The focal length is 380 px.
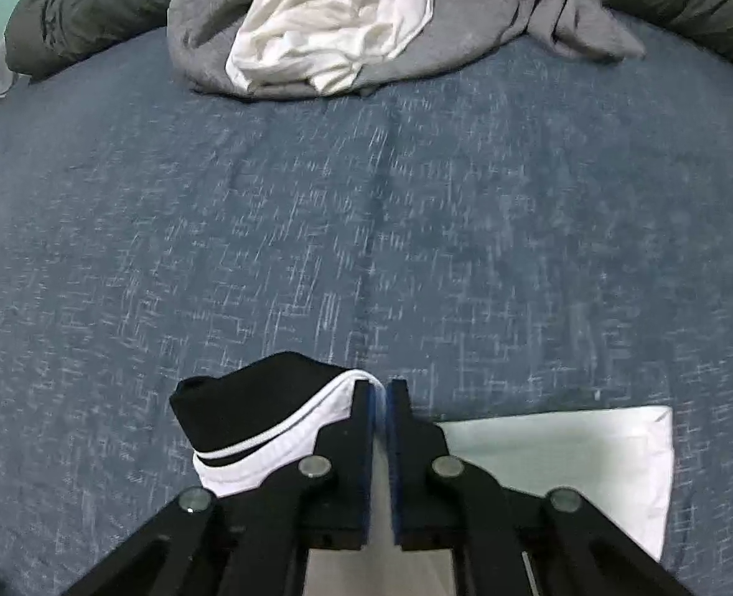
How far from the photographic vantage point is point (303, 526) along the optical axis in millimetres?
64

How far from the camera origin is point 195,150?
28.2 centimetres

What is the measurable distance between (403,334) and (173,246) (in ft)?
0.533

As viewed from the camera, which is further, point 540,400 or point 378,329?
point 378,329

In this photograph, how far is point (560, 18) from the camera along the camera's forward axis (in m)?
0.301

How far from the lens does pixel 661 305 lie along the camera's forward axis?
0.184 meters

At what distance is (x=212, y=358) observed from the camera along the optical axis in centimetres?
19.7

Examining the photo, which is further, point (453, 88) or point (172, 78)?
point (172, 78)

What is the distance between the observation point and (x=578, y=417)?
159 millimetres

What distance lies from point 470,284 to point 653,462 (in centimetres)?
14.0

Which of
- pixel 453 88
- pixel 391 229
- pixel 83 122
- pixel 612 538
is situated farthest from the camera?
pixel 83 122

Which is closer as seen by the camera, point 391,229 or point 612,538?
point 612,538

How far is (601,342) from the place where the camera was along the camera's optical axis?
0.179 metres

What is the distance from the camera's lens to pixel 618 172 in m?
0.237

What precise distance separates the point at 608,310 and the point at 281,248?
0.639 feet

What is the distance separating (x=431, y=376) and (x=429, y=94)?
0.241 metres

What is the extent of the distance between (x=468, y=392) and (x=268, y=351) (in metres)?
0.103

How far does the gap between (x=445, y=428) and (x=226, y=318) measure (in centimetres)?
13.1

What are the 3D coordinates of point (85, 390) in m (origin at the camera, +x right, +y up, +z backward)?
(-0.179, -0.058, -0.192)

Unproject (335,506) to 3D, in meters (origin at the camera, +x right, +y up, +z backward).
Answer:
(-0.007, -0.042, -0.070)

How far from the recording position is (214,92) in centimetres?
31.8

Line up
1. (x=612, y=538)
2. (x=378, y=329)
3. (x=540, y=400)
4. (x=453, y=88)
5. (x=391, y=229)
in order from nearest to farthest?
(x=612, y=538) < (x=540, y=400) < (x=378, y=329) < (x=391, y=229) < (x=453, y=88)

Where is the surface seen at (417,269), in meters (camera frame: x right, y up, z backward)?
(0.028, 0.016, -0.211)
